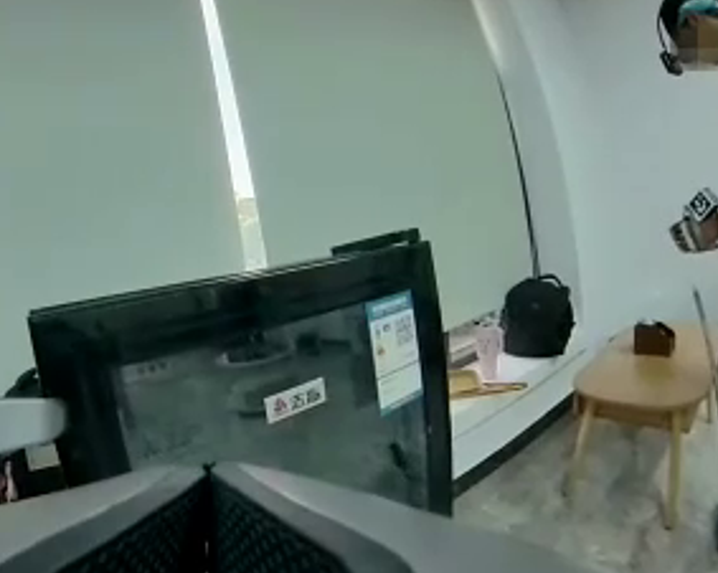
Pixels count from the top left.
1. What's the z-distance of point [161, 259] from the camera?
About 39.6 inches
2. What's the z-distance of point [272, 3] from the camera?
About 48.9 inches
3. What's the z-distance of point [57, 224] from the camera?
About 32.2 inches
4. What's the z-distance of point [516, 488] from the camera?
About 61.8 inches
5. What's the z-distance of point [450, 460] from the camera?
About 17.6 inches
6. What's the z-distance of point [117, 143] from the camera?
About 36.3 inches
